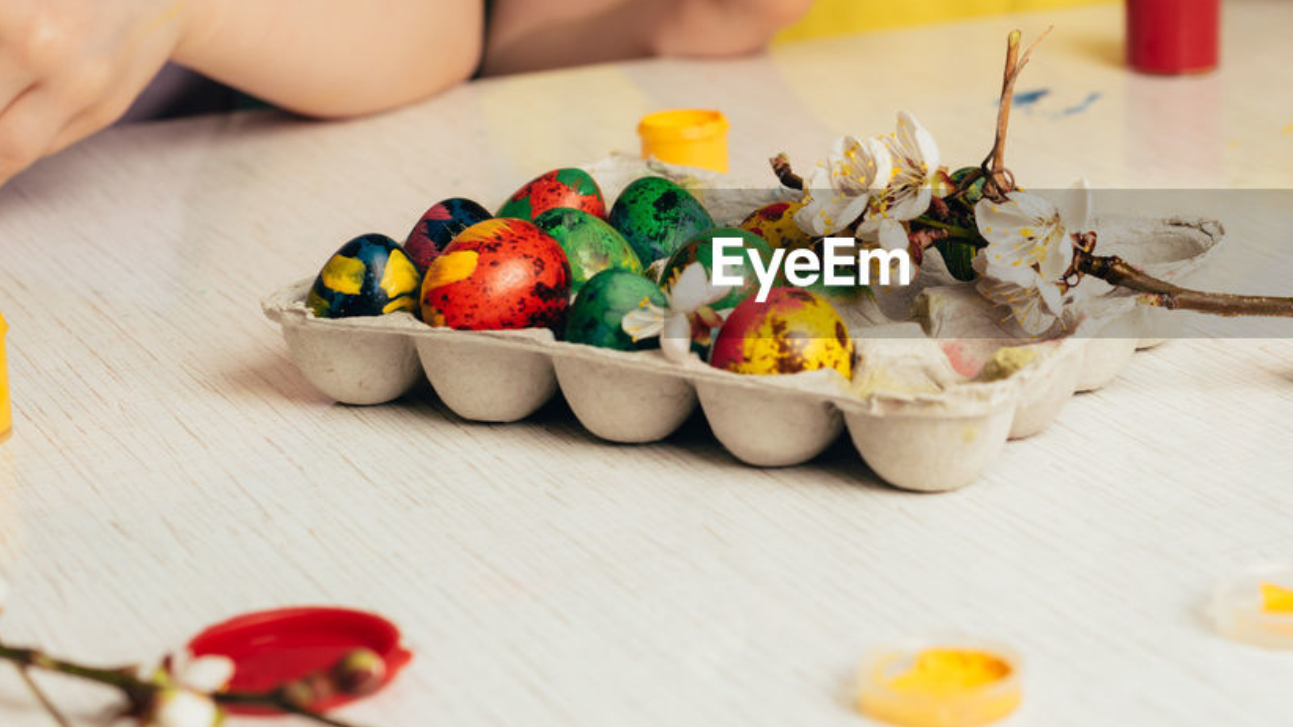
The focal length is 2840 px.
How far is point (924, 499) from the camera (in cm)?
60.9
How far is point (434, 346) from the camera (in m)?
0.638
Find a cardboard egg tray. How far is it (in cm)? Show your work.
Position in the image: (769, 408)
Endpoints: (302, 367), (1147, 343)
Size in the image = √((1147 − 302)² + (367 − 343)²) = 845 px
True size ≈ 18.6 cm
Depth = focal length × true size ÷ size in the image = 2840 × 18.6 ÷ 845 = 62.5 cm
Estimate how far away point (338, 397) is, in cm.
66.0
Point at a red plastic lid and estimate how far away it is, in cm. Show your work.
Position in the image: (298, 649)
Endpoints: (191, 653), (411, 652)
Size in the image = √((411 − 191)² + (653 − 652)²) = 220 px
True size ≈ 4.3 cm
Depth = focal length × true size ÷ size in the image = 2840 × 4.3 ÷ 220 = 55.5 cm
